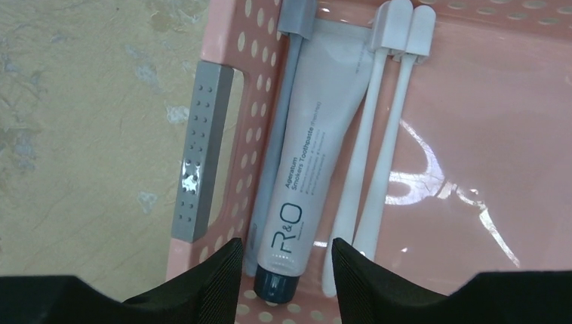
### please estimate depth for pixel (364, 127)
Reply in plain English.
That's 193 millimeters.

### What is the depth value of pixel (14, 1)? Reply in plain English.
That's 240 millimeters.

### What's the distance to pixel (199, 308) from the camera position? Reply in plain English.
Maybe 72 millimeters.

### Camera-to-pixel (330, 55) range? Reply in plain English.
About 192 millimeters from the camera.

### Can you tell if pixel (408, 121) is more than 300 millimeters away from the camera?
no

### Tell me the distance between the camera and pixel (261, 195). Reply in plain English.
Roughly 207 millimeters from the viewpoint.

### Give the depth of pixel (190, 47) relative to the camera. Reply in plain English.
Roughly 220 millimeters.

